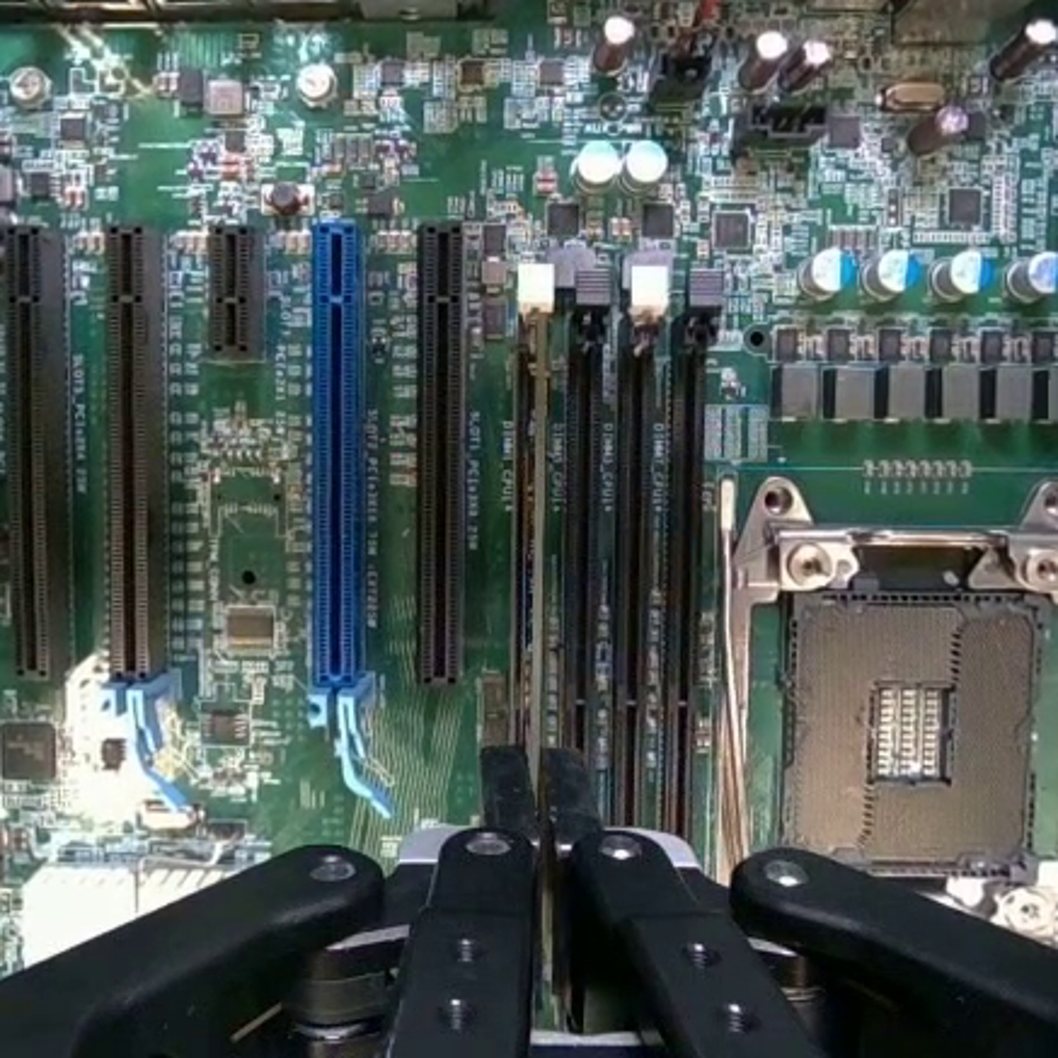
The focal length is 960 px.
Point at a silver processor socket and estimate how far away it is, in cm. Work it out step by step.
Location: (904, 727)
Opposite edges: (903, 871), (918, 596)
Span in pixels = √((918 − 903)² + (871 − 596)²) = 275 px
Real span ≈ 5.7 cm
Depth = focal length × real span / span in pixels = 960 × 5.7 / 275 = 19.9 cm
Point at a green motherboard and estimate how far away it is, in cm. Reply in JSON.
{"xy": [265, 521], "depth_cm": 19.3}
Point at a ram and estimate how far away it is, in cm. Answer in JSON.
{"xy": [526, 548], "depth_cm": 19.0}
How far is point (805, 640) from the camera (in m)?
0.19
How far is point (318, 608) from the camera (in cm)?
18.6
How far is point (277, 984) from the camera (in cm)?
9.3
